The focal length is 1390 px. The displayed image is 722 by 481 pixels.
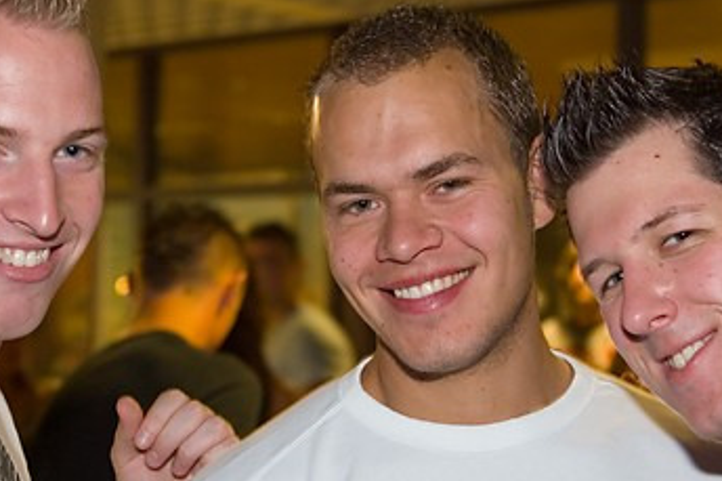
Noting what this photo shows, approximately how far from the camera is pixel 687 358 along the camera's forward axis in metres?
1.68

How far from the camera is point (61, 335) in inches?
359

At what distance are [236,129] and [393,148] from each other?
7940 millimetres

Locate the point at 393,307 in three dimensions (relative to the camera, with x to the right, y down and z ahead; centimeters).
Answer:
(5, 10, 201)

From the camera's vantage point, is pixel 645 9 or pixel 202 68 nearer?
pixel 645 9

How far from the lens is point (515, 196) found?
207 cm

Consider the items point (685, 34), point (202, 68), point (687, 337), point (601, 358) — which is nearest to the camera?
point (687, 337)

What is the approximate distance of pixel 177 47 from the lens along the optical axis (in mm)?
10123

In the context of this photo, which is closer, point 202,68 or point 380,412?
point 380,412

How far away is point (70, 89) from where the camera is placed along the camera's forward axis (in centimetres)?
176

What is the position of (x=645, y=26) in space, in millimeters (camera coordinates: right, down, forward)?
(1663, -1251, 8112)

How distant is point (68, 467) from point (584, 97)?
7.01 feet

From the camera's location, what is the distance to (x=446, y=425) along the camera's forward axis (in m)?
1.99

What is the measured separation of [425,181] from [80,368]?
7.27 ft

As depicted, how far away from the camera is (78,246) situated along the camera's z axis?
1833 mm

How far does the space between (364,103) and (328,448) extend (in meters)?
0.50

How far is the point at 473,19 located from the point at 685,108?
1.69 ft

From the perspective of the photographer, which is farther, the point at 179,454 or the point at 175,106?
the point at 175,106

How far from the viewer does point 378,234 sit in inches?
79.7

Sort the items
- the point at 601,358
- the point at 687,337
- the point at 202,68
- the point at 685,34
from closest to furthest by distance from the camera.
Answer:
the point at 687,337 < the point at 601,358 < the point at 685,34 < the point at 202,68

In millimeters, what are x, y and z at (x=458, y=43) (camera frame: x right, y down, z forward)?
(147, -298, 2098)

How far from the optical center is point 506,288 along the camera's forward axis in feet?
6.70

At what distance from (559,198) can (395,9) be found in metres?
0.46
